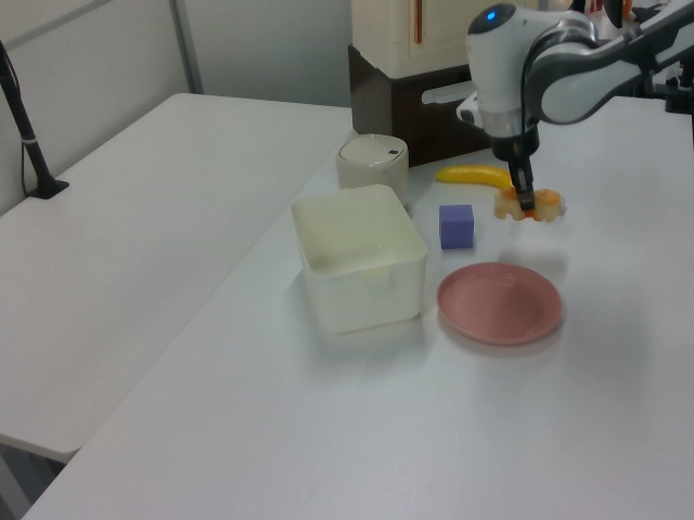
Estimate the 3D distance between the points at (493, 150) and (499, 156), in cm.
1.4
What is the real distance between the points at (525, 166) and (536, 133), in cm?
5.3
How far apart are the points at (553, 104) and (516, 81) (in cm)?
10.6
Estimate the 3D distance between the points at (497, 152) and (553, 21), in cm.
21.9
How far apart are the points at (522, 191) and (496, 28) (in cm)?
27.1
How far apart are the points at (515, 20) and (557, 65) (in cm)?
10.6
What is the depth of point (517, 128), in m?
0.998
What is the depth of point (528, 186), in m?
1.053
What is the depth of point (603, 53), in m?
0.826
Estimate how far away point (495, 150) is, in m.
1.056
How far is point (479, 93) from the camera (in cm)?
98.8
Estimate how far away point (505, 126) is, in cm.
99.6
